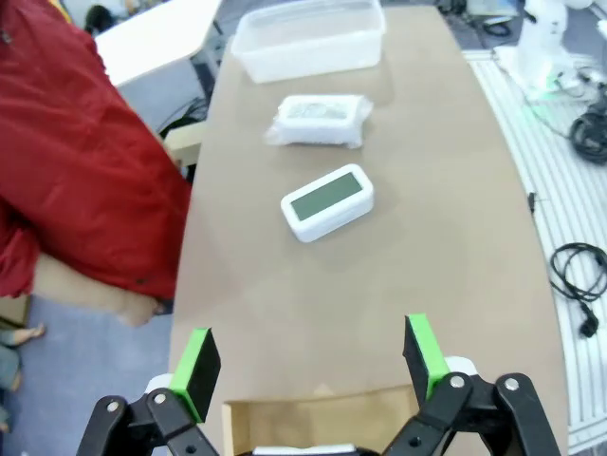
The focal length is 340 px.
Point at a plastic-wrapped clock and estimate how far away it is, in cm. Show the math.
Position in the image: (319, 121)
Edges: (273, 118), (363, 121)
Apparent size = sqrt((363 - 273)^2 + (121 - 118)^2) = 90 px
Actual size: about 16.2 cm
Depth = focal length * actual size / apparent size = 340 * 16.2 / 90 = 61.2 cm
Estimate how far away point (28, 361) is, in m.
1.587
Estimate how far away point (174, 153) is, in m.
1.675
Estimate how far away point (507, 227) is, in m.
0.481
